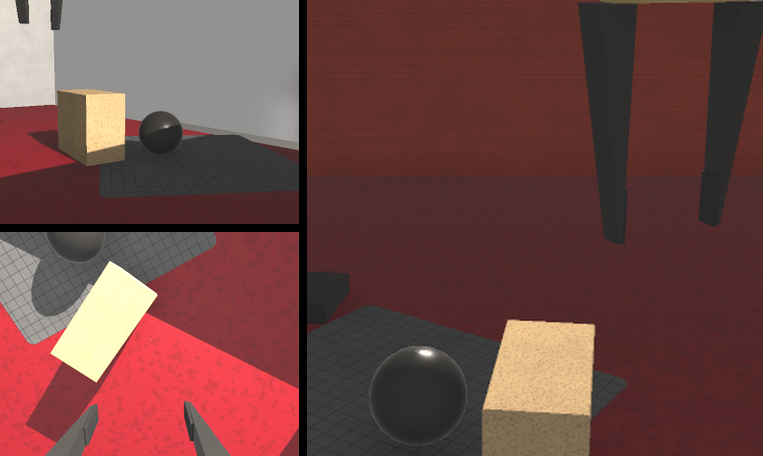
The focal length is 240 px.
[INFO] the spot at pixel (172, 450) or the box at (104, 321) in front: The box at (104, 321)
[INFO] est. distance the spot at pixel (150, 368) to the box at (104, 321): 13.5 centimeters
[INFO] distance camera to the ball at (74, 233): 25.5 centimeters
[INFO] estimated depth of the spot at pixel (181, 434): 38.4 centimeters
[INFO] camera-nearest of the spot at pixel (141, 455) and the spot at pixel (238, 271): The spot at pixel (238, 271)
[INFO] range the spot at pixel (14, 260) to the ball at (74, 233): 12.3 centimeters
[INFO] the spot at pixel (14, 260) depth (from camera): 32.6 centimeters
